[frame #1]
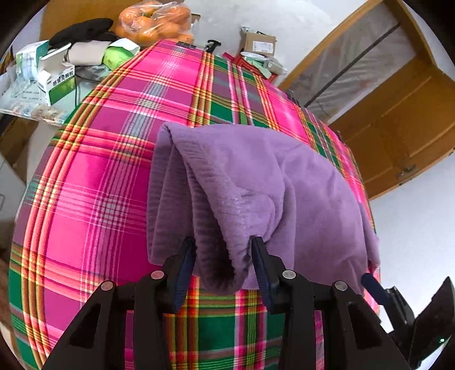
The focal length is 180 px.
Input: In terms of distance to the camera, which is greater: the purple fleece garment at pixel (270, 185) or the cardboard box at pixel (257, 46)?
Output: Farther: the cardboard box
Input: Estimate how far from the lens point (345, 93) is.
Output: Depth: 124.8 cm.
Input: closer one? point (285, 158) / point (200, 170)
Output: I'd say point (200, 170).
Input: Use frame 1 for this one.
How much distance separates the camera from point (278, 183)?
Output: About 17.1 cm.
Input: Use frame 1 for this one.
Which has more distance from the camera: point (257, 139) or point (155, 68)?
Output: Looks like point (155, 68).
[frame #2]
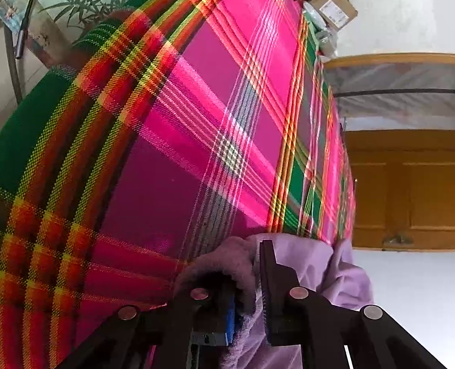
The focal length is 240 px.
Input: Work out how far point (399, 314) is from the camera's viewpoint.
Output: The depth is 101.5 cm.
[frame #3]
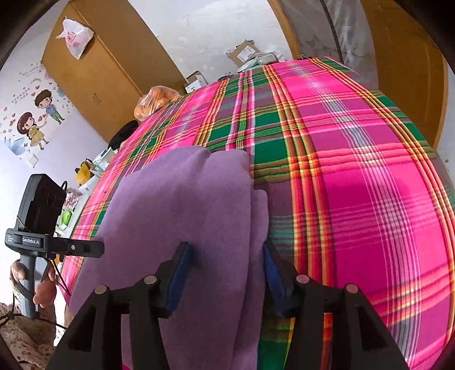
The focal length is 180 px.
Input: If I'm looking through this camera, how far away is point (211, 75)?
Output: 121.9 cm, roughly.
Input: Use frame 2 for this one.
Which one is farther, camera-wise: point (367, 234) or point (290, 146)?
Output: Point (367, 234).
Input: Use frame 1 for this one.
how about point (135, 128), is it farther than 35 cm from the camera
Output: No.
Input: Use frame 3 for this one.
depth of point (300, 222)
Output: Depth: 12.6 cm.
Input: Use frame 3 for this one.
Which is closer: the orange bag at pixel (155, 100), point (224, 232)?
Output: Point (224, 232) is in front.
